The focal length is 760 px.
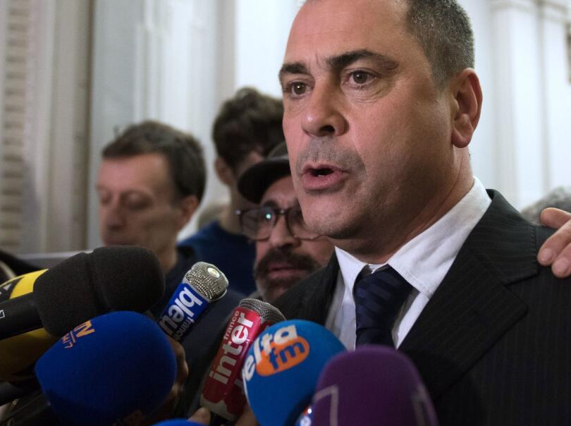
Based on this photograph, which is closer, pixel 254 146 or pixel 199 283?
pixel 199 283

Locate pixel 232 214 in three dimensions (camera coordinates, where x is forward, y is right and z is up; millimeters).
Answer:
(2621, -185, -6)

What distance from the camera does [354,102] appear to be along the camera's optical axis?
118cm

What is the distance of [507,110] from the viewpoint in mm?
7566

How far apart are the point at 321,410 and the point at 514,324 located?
44 cm

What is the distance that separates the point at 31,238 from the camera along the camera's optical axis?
8.95 ft

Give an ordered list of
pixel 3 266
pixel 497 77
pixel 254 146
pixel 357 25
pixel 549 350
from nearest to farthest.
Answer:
pixel 549 350 < pixel 357 25 < pixel 3 266 < pixel 254 146 < pixel 497 77

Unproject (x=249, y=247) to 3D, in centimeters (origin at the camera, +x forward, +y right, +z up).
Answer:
(262, -12, -12)

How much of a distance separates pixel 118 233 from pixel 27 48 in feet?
2.95

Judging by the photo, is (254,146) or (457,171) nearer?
(457,171)

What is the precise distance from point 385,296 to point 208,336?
0.62 metres

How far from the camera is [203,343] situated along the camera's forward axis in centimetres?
164

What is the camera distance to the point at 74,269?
102cm

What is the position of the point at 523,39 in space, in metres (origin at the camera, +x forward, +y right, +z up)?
(7.67, 2.44, 1.77)

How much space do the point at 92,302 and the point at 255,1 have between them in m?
4.54

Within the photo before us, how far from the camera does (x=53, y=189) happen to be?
109 inches

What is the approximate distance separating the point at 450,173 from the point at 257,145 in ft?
4.37

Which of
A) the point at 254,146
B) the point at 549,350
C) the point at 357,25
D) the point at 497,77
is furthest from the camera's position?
the point at 497,77

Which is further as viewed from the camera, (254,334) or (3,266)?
(3,266)

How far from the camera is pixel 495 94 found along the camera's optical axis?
7714 millimetres

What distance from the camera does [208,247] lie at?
8.60ft

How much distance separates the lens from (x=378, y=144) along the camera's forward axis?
116 cm

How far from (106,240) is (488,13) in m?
6.32
